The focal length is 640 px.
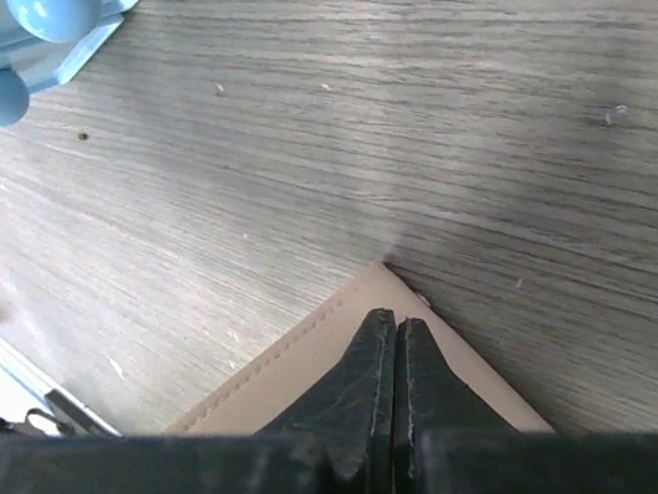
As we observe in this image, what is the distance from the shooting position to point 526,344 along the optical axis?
15.0cm

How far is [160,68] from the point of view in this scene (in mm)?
207

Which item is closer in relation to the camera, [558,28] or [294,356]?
[558,28]

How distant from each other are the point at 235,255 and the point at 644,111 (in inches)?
6.24

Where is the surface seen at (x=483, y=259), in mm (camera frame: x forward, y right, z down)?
(146, 37, 3)

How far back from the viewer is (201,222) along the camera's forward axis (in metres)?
0.24

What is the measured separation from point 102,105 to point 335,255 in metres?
0.12

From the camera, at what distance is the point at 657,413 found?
13.1cm

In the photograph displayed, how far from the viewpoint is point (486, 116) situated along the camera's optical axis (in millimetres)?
126

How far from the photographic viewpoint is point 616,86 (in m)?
0.10

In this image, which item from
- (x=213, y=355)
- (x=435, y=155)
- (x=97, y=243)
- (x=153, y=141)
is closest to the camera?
(x=435, y=155)

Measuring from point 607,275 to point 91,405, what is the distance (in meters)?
0.50

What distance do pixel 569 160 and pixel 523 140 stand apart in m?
0.01

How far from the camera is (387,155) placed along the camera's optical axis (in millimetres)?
153

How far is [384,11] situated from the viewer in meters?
0.13

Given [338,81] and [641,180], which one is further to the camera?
[338,81]

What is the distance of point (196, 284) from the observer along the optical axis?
0.27m

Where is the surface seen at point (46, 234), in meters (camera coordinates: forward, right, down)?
(0.384, -0.159, -0.007)

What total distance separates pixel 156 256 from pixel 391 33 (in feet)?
0.60

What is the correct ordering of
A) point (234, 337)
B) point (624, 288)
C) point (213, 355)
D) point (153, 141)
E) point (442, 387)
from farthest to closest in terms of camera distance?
point (213, 355)
point (234, 337)
point (153, 141)
point (624, 288)
point (442, 387)

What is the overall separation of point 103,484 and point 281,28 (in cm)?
14.0

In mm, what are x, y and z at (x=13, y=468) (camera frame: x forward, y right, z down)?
(35, -16, 12)
